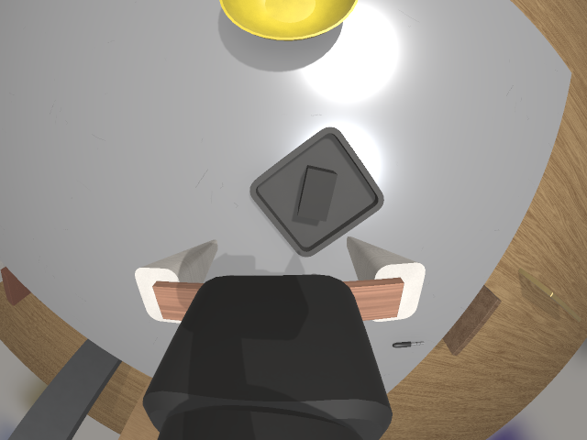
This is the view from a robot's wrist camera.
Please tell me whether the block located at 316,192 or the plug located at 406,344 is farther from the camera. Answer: I'd go with the plug.
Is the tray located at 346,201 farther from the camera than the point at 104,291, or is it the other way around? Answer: The point at 104,291, by depth.
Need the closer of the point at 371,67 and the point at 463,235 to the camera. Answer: Pretty sure it's the point at 371,67.
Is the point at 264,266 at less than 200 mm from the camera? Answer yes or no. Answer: no
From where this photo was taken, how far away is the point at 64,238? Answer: The depth is 383 mm.
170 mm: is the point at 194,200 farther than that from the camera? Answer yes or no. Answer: yes
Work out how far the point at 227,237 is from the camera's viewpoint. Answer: Roughly 369 mm from the viewpoint.
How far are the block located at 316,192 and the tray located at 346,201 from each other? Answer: Close to 61 mm.
